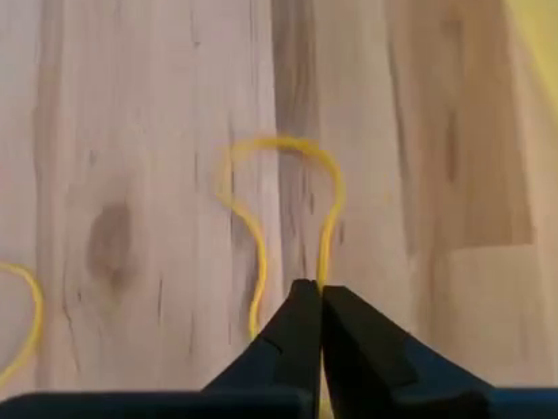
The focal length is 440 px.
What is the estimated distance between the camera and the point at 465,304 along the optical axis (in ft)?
0.48

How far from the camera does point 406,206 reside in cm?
15.6

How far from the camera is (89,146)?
17.3 cm

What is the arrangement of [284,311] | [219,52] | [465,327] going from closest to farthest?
1. [284,311]
2. [465,327]
3. [219,52]

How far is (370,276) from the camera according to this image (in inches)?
6.02

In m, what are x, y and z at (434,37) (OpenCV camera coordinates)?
(0.058, -0.065, 0.165)

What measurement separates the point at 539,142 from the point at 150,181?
14.2cm

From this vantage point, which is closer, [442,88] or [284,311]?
[284,311]

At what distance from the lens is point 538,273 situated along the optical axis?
147 millimetres

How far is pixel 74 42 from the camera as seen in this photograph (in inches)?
7.17

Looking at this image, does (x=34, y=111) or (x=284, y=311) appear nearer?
(x=284, y=311)

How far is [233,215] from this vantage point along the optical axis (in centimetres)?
16.2

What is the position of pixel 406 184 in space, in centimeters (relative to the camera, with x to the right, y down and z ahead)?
(4.6, -0.9, 15.7)

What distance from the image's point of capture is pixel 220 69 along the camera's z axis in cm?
17.3

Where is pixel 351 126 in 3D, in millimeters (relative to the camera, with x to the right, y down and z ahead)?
(27, -31, 163)

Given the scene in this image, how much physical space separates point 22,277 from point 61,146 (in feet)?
0.17

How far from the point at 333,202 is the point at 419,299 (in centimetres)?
4.5

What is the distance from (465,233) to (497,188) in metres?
0.02

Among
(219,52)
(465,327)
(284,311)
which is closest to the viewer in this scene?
(284,311)

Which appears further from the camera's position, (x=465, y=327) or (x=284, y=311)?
(x=465, y=327)

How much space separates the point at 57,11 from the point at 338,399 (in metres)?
0.19

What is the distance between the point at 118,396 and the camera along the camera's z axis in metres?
0.04

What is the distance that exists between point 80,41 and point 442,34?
144 millimetres
